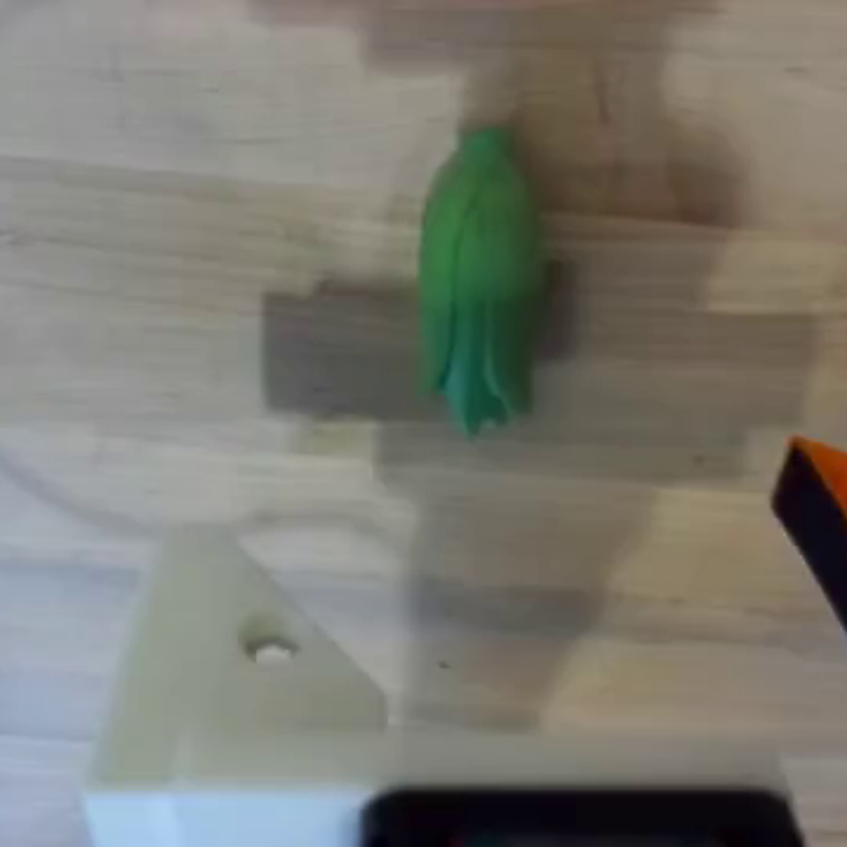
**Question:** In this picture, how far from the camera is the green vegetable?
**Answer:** Approx. 244 mm

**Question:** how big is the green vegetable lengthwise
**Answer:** Approx. 88 mm

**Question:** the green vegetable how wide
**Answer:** Approx. 36 mm

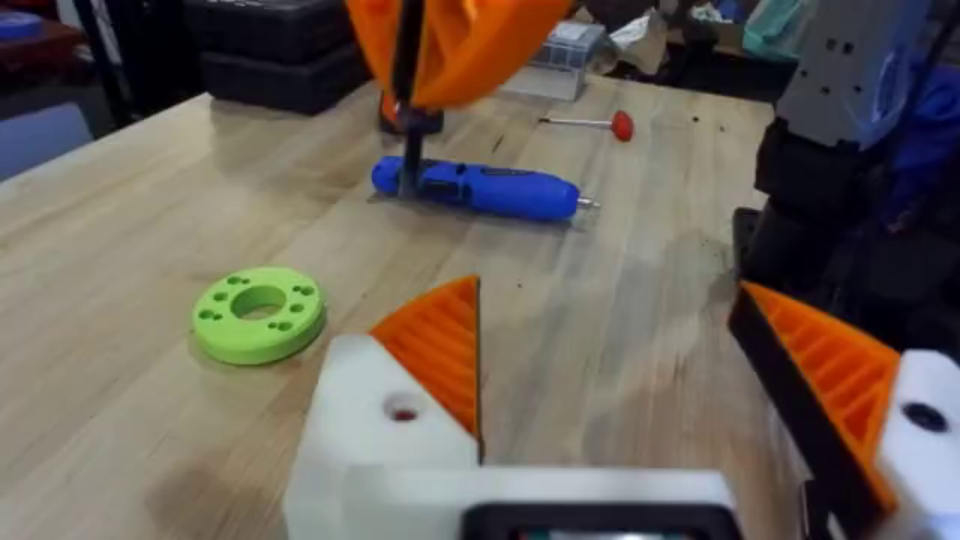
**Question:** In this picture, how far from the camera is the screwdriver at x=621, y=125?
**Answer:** Approx. 710 mm

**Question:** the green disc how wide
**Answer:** Approx. 88 mm

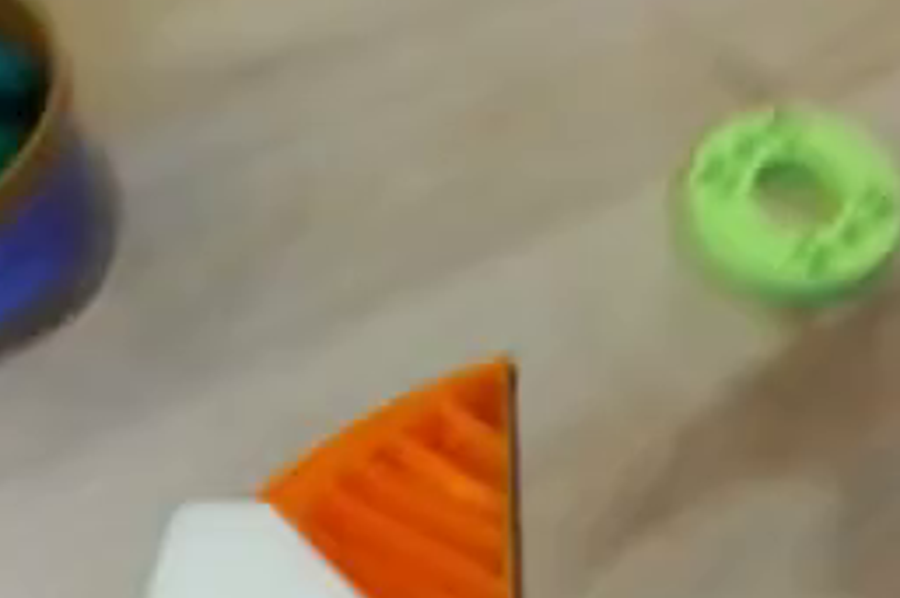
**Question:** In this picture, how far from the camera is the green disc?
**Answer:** Approx. 531 mm

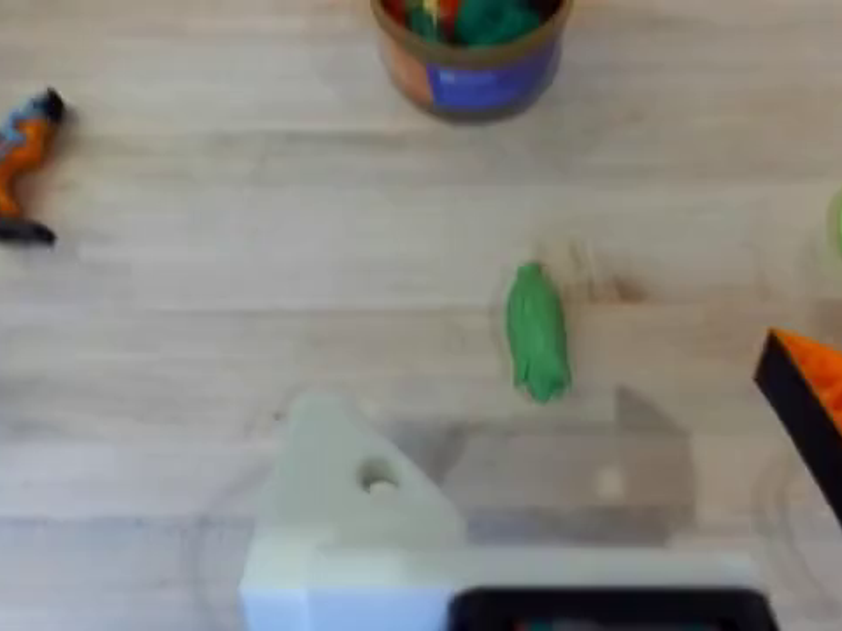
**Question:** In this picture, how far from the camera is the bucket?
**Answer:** Approx. 412 mm

